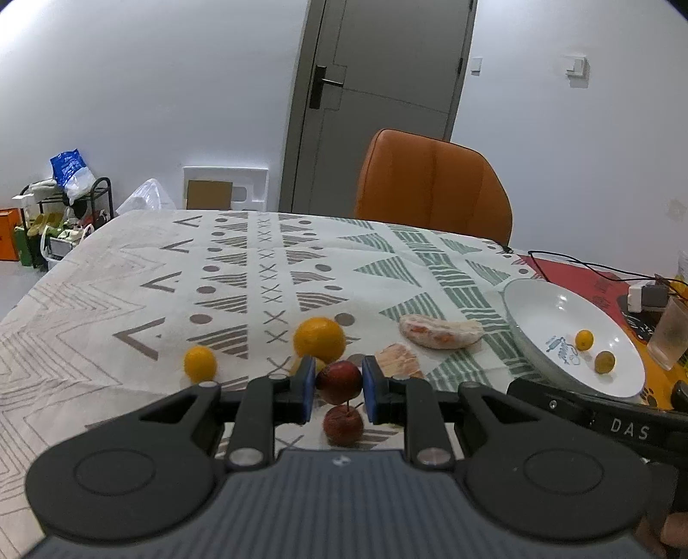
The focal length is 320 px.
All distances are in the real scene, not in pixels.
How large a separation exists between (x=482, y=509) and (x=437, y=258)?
0.424m

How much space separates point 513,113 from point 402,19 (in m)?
0.795

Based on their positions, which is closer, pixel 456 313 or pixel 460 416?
pixel 460 416

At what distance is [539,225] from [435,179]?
55.3 centimetres

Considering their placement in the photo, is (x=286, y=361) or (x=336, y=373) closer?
(x=336, y=373)

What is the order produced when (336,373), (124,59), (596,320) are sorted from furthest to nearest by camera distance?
(124,59) > (596,320) > (336,373)

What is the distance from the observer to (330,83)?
138.4 centimetres

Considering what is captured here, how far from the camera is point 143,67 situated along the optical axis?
3.667ft

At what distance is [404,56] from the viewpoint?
1.346 meters

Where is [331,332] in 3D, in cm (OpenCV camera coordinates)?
(-0.7, 3.2, 22.9)

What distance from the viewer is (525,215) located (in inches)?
43.37

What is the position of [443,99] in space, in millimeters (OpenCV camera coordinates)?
(574, -1052, 1501)

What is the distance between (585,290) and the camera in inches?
19.61

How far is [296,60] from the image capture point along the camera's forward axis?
1289 mm

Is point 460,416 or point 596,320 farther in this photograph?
point 596,320

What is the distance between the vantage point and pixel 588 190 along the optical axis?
0.779 m

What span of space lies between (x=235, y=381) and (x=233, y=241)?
0.227m

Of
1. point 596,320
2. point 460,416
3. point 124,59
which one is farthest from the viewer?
point 124,59

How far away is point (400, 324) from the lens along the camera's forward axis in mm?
294

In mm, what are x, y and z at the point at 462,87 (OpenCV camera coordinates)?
(686, -1135, 1457)

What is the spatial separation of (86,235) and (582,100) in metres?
2.176

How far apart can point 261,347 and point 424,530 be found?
0.218 m

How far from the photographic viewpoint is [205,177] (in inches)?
58.83
